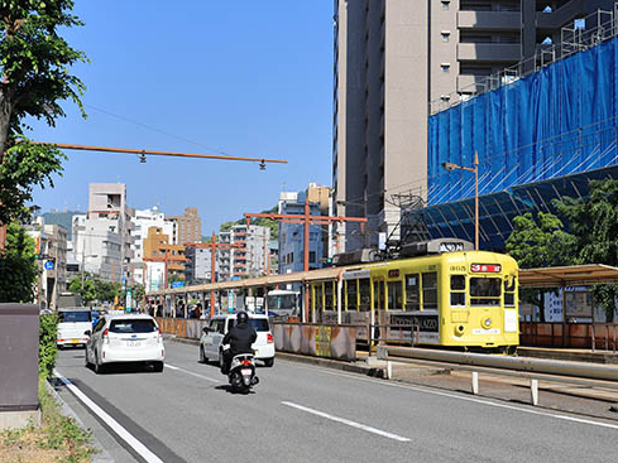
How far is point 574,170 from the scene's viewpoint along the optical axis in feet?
165

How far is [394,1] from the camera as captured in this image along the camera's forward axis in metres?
76.0

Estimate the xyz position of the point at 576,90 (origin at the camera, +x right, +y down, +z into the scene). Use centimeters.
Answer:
(1753, -926, 5292)

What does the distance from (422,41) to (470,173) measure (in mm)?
17966

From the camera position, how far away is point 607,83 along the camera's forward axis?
5009 centimetres

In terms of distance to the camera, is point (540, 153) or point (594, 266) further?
point (540, 153)

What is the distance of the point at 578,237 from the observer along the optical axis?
3520 cm

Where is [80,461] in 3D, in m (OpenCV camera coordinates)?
(-2.13, 2.14, 7.60)

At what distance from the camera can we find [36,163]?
48.0 ft

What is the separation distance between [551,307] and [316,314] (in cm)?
1833

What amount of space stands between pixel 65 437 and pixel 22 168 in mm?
6772

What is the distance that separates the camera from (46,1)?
49.1 feet

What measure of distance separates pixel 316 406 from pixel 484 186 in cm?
4840

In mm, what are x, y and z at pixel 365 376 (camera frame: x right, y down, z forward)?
(1494, 3816, 21306)

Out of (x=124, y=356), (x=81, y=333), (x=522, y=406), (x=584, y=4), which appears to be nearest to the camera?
(x=522, y=406)

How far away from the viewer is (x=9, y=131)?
54.6ft

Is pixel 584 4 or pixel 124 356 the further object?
pixel 584 4

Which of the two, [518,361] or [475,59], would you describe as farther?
[475,59]

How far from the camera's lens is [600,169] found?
45.0 meters

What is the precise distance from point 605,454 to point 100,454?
18.5 feet

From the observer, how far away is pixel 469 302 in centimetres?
2430

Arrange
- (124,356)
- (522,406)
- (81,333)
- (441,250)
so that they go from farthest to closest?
(81,333) > (441,250) > (124,356) > (522,406)

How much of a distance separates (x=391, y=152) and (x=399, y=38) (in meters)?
10.9
